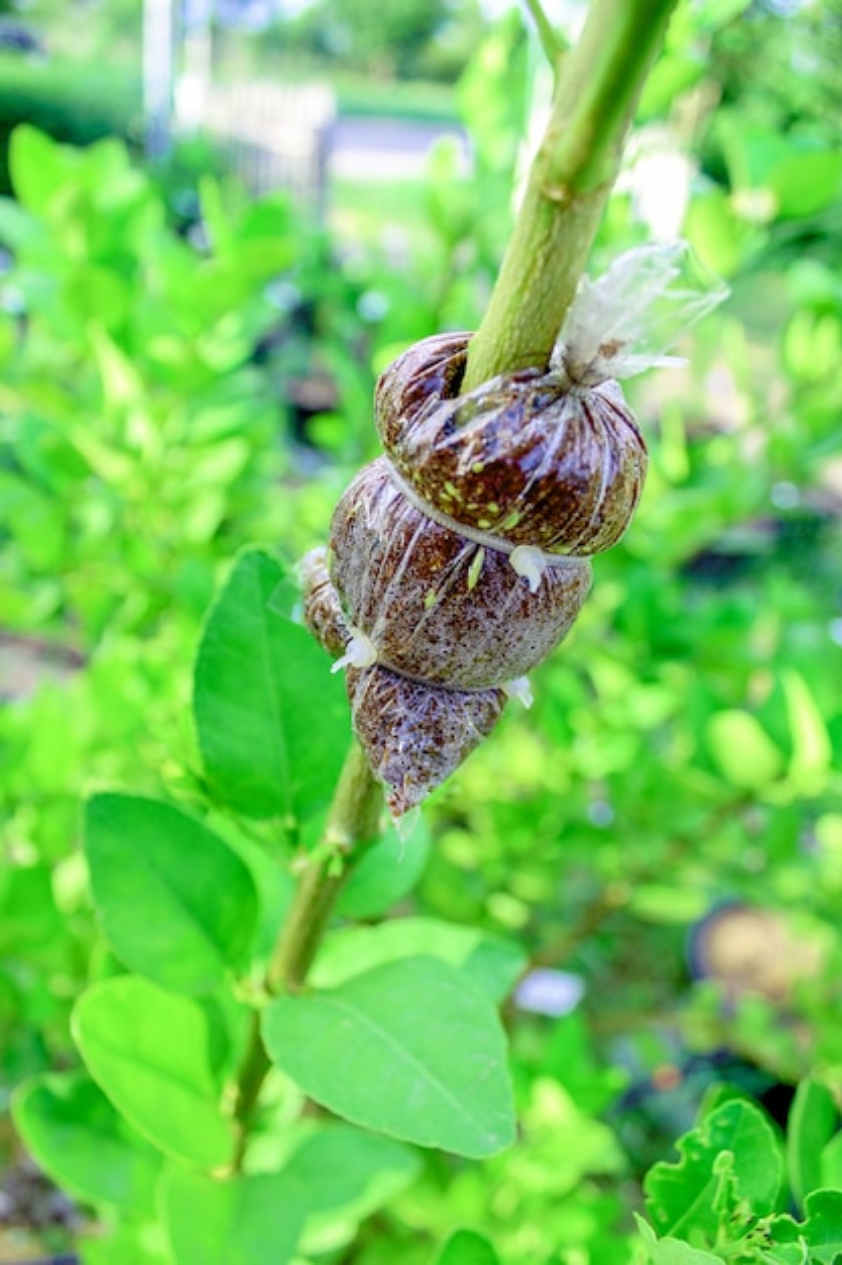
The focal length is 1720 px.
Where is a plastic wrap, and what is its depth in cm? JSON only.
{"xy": [485, 522], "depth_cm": 33.2}
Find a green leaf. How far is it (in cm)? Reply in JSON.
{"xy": [267, 702], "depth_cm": 42.9}
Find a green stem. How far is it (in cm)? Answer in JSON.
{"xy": [311, 916], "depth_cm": 42.4}
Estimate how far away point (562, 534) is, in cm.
33.3
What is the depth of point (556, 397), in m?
0.328
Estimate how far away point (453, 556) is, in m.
0.337
